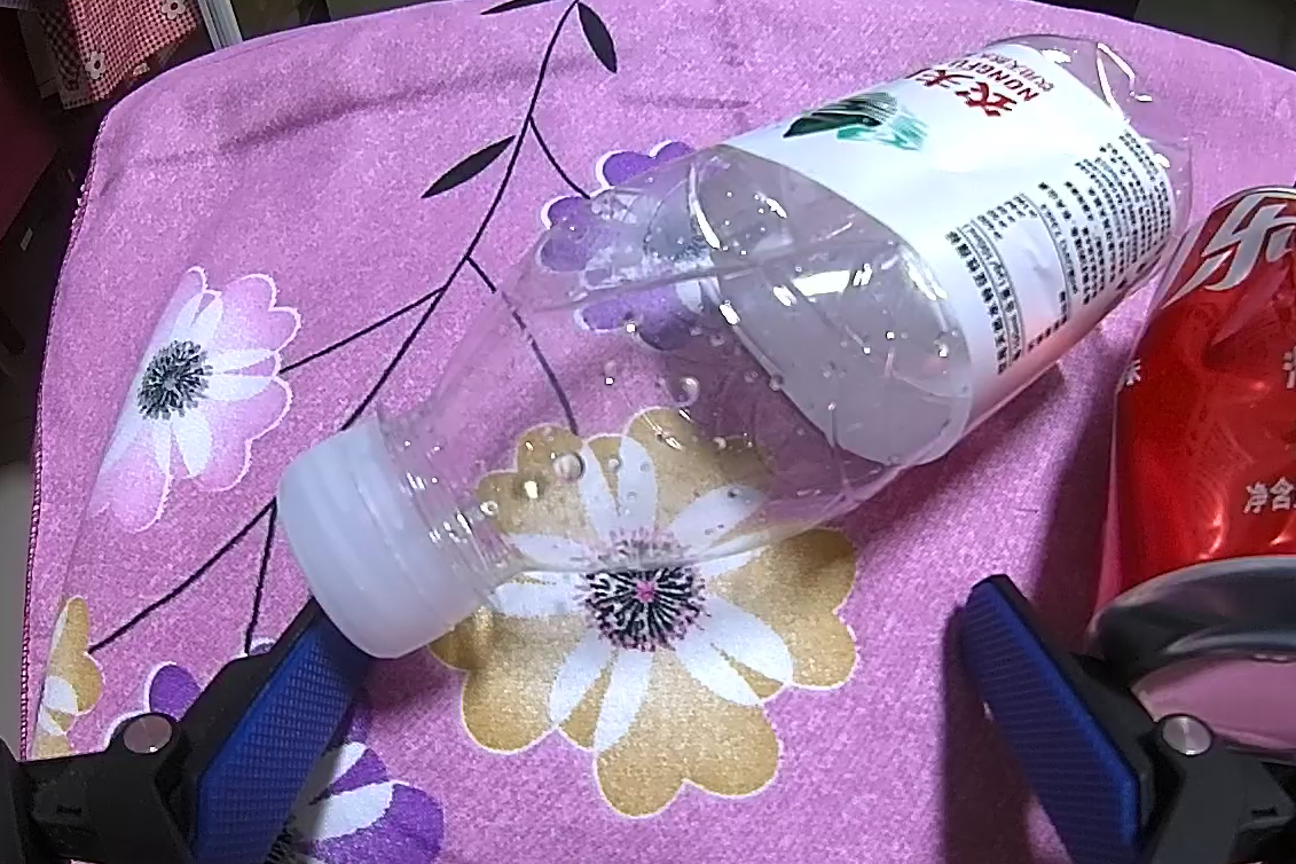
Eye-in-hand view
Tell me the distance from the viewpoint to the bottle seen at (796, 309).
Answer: I'd estimate 83 millimeters.
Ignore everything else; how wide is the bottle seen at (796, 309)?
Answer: About 54 millimeters across.
